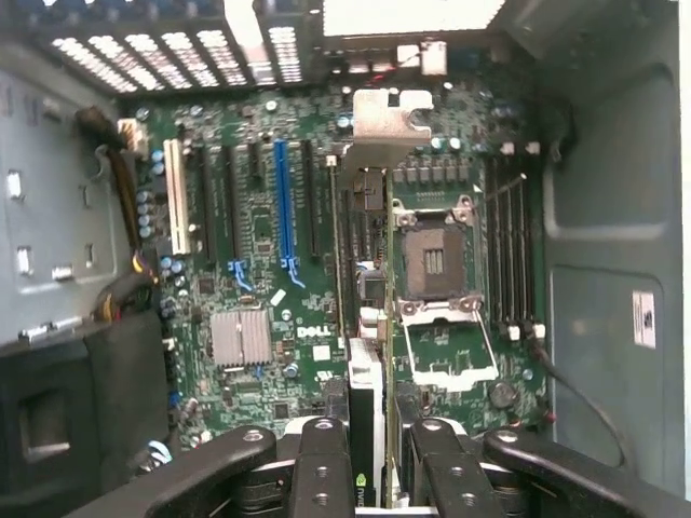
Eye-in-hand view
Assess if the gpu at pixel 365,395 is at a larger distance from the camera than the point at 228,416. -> No
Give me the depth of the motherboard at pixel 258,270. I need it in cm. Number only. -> 33.6
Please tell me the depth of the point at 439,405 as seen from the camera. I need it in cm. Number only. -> 34.9
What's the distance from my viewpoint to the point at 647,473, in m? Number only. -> 0.245
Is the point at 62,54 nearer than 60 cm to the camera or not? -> Yes
